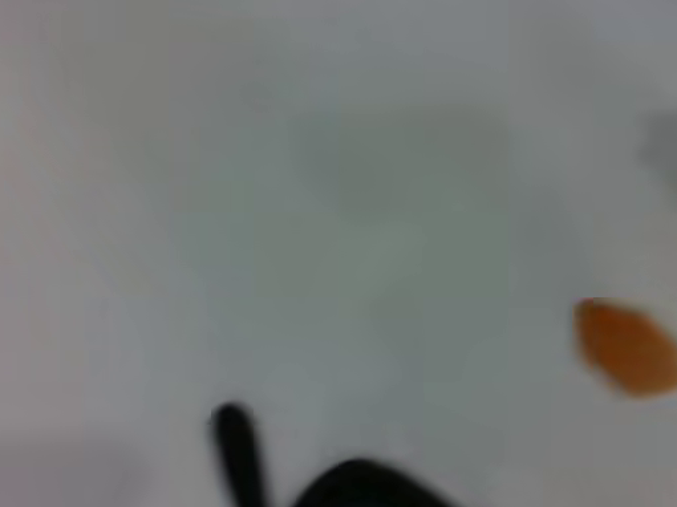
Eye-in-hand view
- Estimate the actual length of the blot at pixel column 629, row 345.
[a] 5.8 cm [b] 11.7 cm
- [a] 5.8 cm
